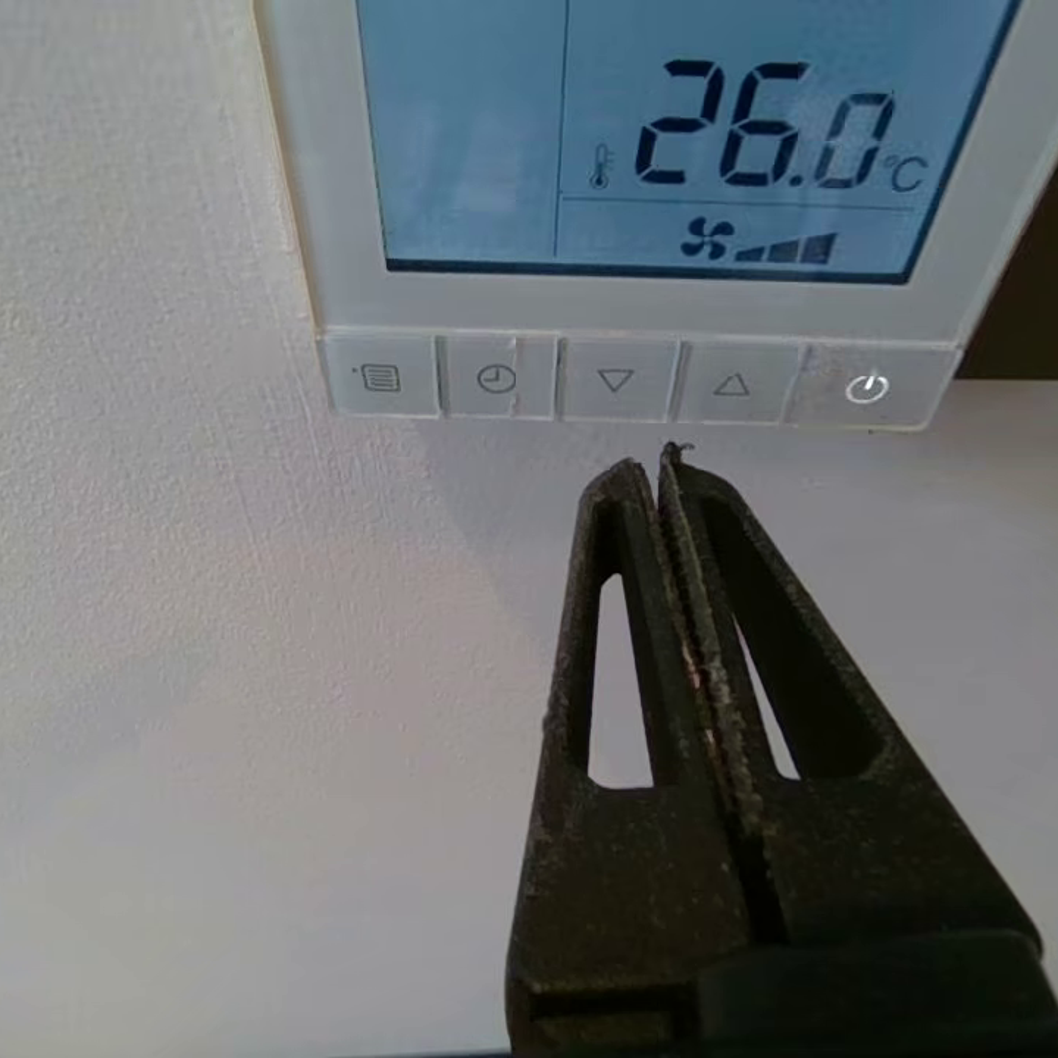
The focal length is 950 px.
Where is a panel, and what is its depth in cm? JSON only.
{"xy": [303, 178], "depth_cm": 10.7}
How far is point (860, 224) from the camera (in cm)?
11.0
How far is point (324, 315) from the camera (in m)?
0.12
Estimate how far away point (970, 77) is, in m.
0.10
